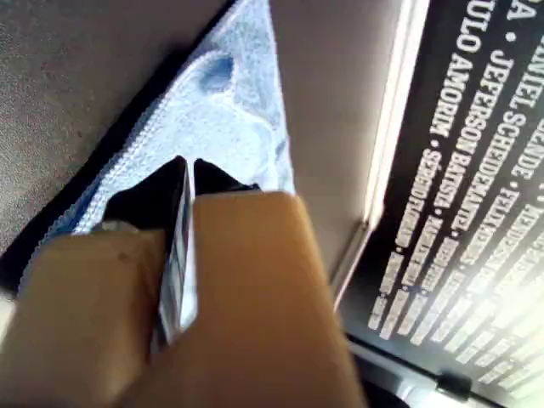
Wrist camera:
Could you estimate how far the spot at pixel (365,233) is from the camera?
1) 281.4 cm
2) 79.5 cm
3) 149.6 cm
2
